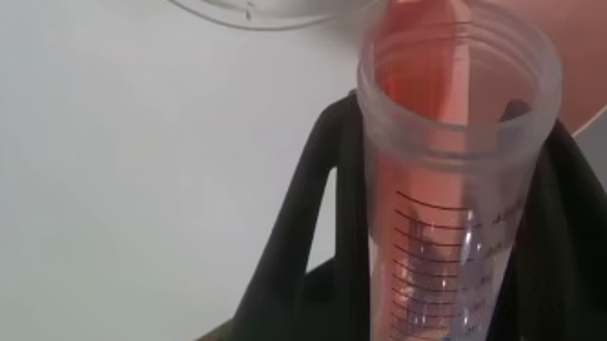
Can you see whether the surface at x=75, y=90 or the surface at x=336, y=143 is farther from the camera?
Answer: the surface at x=75, y=90
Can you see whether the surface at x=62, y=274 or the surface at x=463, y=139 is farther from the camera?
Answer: the surface at x=62, y=274
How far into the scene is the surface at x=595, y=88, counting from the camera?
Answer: 27 centimetres
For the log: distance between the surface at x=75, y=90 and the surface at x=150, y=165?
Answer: 5 centimetres
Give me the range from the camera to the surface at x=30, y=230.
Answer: 28 centimetres
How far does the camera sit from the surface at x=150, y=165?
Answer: 28 centimetres
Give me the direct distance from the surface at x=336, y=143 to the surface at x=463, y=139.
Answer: 3 centimetres
